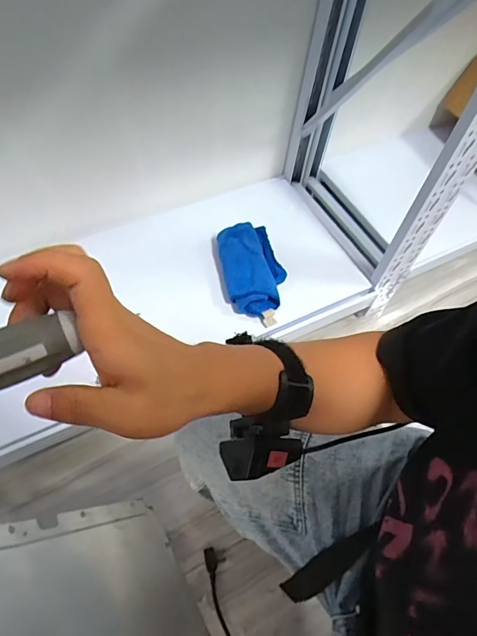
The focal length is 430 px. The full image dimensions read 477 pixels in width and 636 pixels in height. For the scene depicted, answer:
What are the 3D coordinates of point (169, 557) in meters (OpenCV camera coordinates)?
(-0.113, 0.391, 0.710)

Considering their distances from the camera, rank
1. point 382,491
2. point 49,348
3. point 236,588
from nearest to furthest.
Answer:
1. point 49,348
2. point 382,491
3. point 236,588

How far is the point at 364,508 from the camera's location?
498mm

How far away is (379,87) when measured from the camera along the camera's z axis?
86.3 cm

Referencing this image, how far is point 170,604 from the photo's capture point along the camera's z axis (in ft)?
2.109

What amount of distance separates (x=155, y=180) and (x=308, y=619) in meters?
0.987

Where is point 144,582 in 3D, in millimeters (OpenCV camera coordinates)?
(-136, 384, 631)

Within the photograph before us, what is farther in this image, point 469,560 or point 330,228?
point 330,228

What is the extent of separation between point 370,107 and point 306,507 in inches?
32.82

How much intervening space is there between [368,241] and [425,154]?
0.386 meters

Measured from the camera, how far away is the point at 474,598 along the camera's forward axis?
27.3 centimetres

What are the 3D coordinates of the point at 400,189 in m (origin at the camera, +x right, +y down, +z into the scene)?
(0.490, -0.388, 1.312)

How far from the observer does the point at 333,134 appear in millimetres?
1024

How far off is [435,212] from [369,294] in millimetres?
219

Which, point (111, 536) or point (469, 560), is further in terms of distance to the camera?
point (111, 536)

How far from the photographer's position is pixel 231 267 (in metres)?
0.888

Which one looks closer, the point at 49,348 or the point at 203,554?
the point at 49,348

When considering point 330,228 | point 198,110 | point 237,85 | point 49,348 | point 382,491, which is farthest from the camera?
point 330,228

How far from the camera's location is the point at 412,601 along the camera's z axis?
32.0cm

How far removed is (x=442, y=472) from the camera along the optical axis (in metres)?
0.337

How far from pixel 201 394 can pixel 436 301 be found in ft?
3.323

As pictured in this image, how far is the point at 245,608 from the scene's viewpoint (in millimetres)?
732

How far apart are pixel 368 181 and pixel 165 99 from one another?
0.632m
